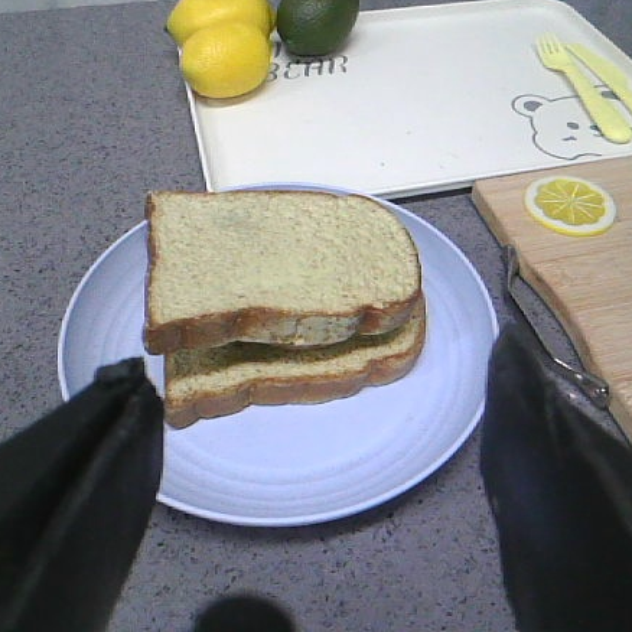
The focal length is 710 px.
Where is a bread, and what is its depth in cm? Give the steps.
Pixel: (283, 267)
Edges: (148, 273), (420, 268)
Size in pixels = √((420 - 148)² + (273 - 268)²) = 272 px
Real size ≈ 13.8 cm
Distance from the camera = focal length × real size / size in pixels = 710 × 13.8 / 272 = 36.0 cm
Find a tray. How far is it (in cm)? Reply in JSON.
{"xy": [437, 98], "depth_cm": 58.5}
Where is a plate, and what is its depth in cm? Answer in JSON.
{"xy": [296, 465], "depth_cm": 33.8}
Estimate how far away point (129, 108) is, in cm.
57.0
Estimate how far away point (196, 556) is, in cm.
31.0
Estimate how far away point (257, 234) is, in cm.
37.4
